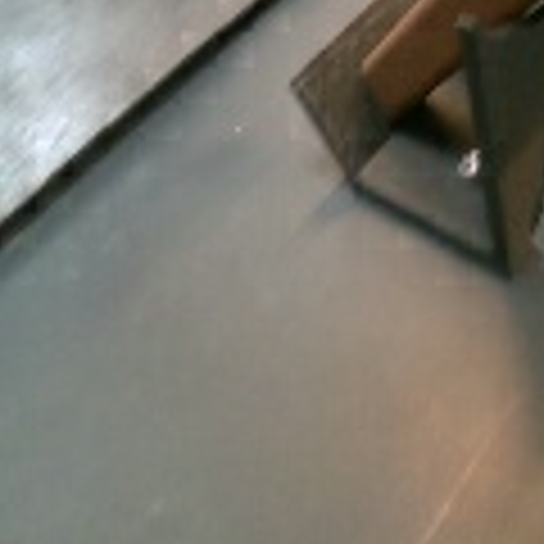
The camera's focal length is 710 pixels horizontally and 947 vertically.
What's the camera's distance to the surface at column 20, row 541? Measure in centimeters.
25.3
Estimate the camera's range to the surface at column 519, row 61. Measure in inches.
8.1
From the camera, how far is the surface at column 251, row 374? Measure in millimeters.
257
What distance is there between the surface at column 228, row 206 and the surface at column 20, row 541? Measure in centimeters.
12.9
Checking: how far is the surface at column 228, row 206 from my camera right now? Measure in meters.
0.321
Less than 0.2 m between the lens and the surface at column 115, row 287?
No.
